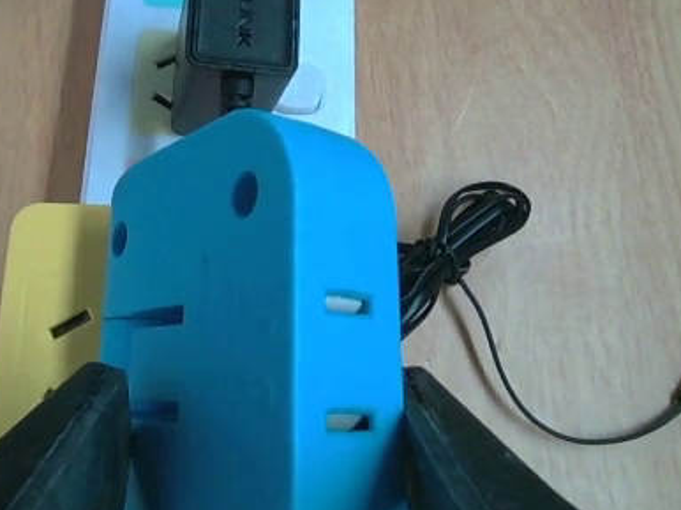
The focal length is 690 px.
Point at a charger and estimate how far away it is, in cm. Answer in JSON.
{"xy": [239, 32], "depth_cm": 15.7}
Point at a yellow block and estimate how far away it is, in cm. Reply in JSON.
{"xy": [50, 318], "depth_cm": 12.4}
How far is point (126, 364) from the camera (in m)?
0.106
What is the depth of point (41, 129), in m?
0.230
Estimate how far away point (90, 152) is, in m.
0.201
